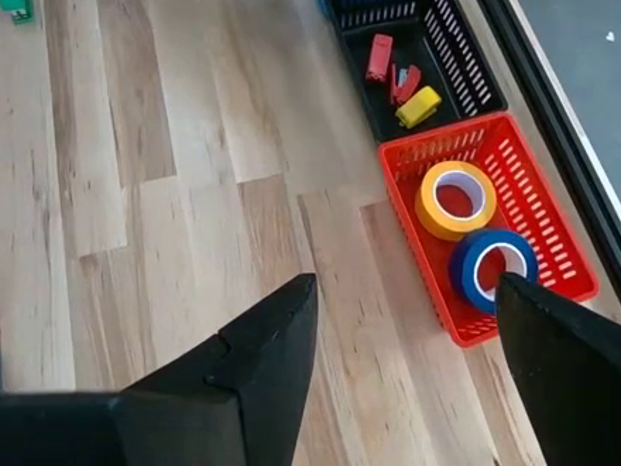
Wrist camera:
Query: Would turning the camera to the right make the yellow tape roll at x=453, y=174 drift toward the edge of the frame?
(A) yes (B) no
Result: (B) no
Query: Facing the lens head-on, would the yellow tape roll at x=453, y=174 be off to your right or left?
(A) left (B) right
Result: (A) left
